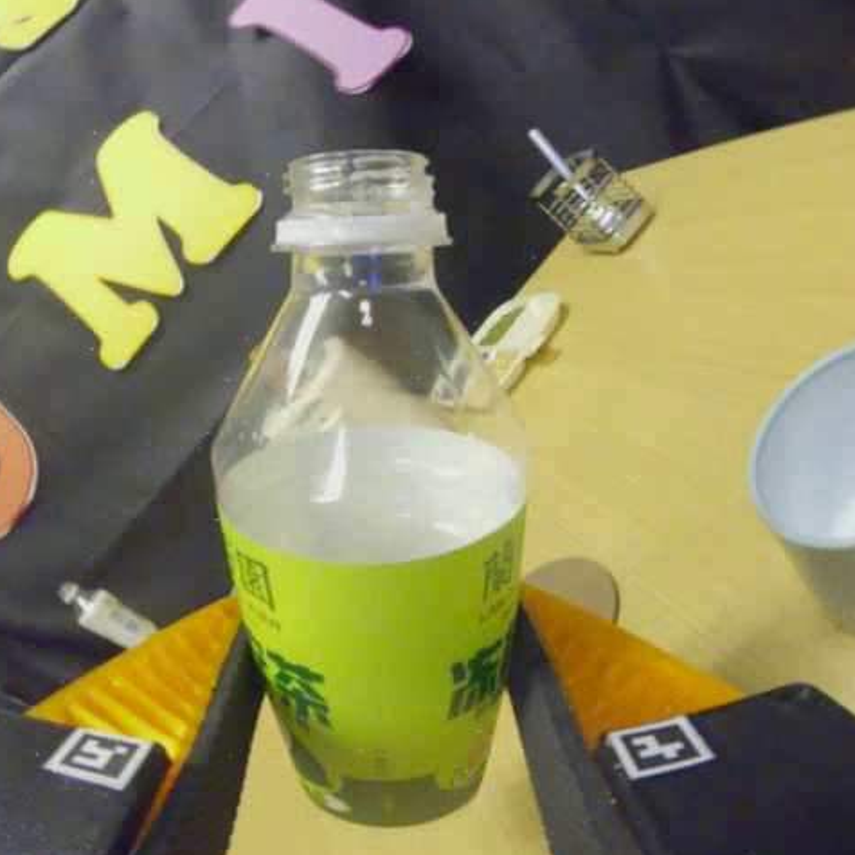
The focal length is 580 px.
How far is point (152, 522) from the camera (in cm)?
78.2
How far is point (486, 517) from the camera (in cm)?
9.8
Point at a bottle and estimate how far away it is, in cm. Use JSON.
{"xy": [364, 450], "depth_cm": 9.7}
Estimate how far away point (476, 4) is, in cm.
76.1
